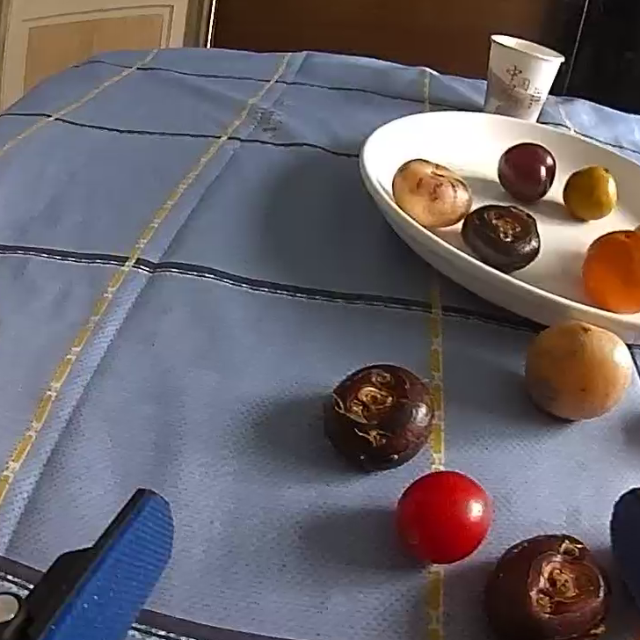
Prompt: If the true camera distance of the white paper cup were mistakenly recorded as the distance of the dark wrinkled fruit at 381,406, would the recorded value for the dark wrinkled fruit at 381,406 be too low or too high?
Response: Too high.

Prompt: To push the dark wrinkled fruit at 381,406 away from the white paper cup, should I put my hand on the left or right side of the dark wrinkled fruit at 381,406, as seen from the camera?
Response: Right.

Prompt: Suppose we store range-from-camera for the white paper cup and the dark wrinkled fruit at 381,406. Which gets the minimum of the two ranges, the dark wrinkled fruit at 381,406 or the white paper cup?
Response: The dark wrinkled fruit.

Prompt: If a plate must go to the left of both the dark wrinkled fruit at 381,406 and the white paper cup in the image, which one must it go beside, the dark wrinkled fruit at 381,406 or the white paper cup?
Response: The dark wrinkled fruit.

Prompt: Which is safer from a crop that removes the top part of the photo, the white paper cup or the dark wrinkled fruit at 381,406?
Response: The dark wrinkled fruit.

